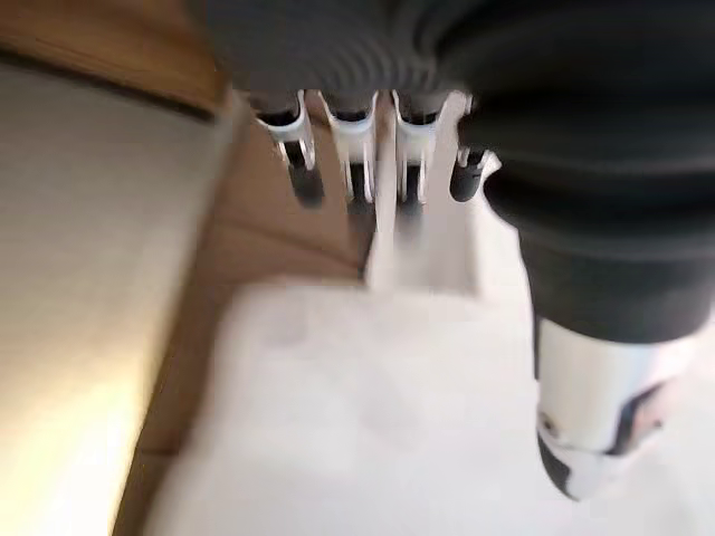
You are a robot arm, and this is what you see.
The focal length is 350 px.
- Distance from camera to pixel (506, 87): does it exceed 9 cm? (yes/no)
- no
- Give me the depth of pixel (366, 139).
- 14.7 cm
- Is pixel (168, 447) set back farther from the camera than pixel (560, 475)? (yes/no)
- yes
